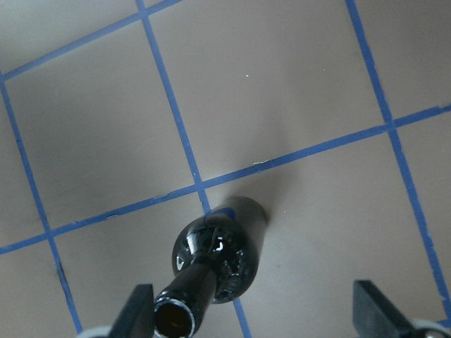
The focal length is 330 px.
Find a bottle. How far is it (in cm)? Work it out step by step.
Pixel: (216, 250)
Edges: (171, 256), (250, 283)
Span in the image = sqrt((250 - 171)^2 + (283 - 256)^2) = 83 px
True span: about 6.8 cm
Distance = focal length * true span / span in the image = 330 * 6.8 / 83 = 27.0 cm
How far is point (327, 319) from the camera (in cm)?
40.0
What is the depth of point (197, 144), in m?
0.421
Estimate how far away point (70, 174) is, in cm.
46.0
